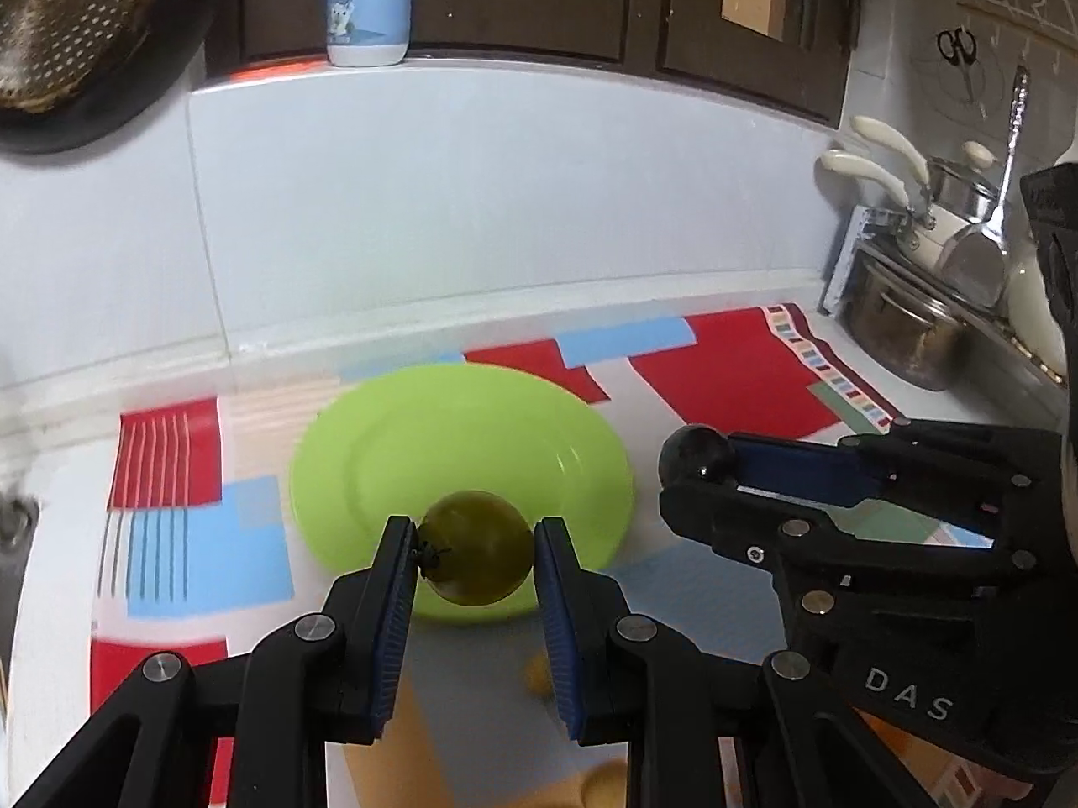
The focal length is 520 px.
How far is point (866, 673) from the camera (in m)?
0.063
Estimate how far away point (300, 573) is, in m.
0.274
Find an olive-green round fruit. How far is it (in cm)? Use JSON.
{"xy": [482, 556], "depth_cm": 10.7}
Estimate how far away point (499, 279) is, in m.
0.424
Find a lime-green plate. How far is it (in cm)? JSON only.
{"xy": [398, 444], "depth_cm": 35.3}
